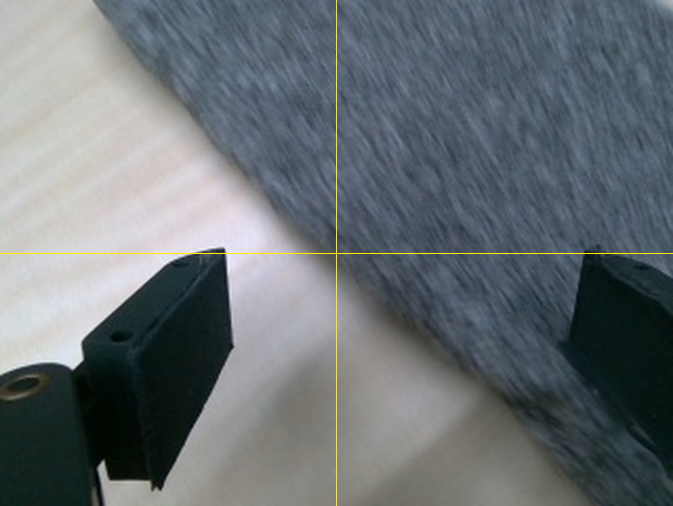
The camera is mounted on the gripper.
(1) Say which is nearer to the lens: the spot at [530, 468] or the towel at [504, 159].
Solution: The spot at [530, 468]
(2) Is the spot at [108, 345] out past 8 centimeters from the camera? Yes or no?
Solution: No
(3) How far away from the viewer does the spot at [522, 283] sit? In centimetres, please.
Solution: 10.6 centimeters
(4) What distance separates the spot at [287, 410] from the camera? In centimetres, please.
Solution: 12.0 centimeters
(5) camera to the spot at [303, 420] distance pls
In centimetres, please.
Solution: 11.8 centimeters
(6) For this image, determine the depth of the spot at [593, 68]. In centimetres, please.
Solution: 14.2 centimeters
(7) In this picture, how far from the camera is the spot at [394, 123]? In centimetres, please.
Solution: 13.6 centimeters
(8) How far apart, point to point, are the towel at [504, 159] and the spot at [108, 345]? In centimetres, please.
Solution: 10.7 centimeters
